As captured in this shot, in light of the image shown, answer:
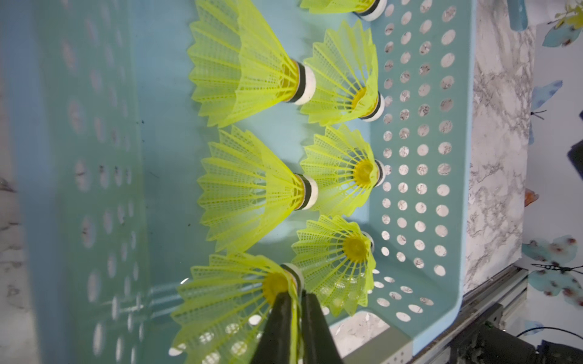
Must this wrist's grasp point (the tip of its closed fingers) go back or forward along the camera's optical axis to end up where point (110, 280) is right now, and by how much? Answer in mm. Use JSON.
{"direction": "back", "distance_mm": 22}

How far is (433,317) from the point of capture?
0.140 meters

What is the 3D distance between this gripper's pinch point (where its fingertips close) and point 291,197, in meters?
0.058

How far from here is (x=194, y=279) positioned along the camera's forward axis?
12.8cm

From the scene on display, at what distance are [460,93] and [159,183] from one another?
21.0 centimetres

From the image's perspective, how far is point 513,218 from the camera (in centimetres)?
45.6

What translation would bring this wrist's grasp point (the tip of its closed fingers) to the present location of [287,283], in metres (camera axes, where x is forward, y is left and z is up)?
(-0.008, 0.003, 0.011)

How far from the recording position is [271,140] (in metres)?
0.151

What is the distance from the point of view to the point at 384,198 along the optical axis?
19.7 cm

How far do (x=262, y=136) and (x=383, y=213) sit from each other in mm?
134

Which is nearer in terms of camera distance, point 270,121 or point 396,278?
point 270,121

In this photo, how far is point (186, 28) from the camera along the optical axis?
121 mm

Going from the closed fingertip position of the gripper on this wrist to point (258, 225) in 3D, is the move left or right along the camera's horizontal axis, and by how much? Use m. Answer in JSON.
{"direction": "left", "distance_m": 0.025}

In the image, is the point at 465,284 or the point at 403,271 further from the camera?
the point at 465,284

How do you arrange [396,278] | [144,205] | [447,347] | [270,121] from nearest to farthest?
1. [144,205]
2. [270,121]
3. [396,278]
4. [447,347]

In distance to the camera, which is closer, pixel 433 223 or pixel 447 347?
pixel 433 223

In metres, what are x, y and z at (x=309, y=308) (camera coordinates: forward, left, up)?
(0.074, -0.005, -0.042)

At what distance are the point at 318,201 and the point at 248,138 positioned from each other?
0.071 meters

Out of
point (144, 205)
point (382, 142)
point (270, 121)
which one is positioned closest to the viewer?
point (144, 205)

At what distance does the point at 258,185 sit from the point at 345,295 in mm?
93

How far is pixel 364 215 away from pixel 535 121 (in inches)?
24.42

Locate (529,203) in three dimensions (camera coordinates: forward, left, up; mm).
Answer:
(512, -590, -42)

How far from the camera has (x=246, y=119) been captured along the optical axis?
140 mm

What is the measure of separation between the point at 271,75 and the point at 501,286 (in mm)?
617

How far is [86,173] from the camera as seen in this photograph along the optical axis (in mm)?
61

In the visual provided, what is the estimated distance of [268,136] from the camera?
14.9cm

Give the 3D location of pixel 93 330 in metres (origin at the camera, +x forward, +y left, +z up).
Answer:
(0.060, 0.059, -0.040)
